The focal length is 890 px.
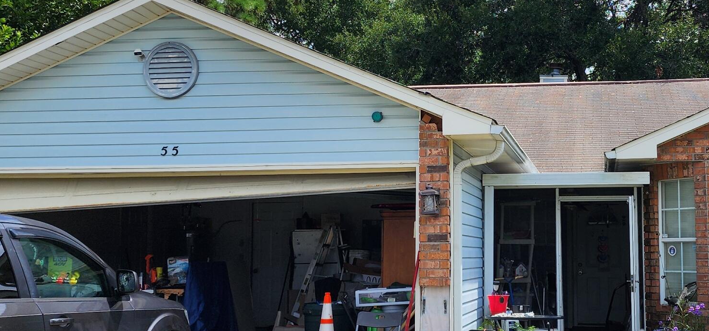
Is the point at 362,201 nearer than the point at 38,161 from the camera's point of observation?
No

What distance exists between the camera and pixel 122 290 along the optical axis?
6845mm

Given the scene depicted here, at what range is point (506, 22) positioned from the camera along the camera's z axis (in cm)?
2446

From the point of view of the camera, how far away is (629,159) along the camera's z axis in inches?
377

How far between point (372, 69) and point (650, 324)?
1702 centimetres

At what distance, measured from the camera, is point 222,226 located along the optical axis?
14.0 m

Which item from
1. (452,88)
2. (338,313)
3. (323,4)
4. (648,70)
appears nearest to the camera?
(338,313)

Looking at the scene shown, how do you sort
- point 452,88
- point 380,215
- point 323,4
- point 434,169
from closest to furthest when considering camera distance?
point 434,169, point 380,215, point 452,88, point 323,4

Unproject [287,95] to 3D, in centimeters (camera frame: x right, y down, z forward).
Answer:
(-63, -69, 895)

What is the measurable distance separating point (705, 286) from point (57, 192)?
6.95 m

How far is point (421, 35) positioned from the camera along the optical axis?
83.1ft

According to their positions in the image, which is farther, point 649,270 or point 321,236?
point 321,236

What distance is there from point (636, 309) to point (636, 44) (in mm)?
14521

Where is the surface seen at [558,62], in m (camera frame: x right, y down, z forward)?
(5.78, -2.94, 24.90)

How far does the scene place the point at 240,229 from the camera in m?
14.1

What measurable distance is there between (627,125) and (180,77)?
6412 mm

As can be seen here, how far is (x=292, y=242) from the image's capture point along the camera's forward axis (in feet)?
43.5

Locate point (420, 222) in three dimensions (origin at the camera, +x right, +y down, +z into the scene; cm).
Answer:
(64, 55, 859)

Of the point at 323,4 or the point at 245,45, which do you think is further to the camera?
the point at 323,4

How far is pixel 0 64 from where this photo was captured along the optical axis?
365 inches

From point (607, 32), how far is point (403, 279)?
16006 mm

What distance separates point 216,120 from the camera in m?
9.11

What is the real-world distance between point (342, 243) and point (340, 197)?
2.56ft
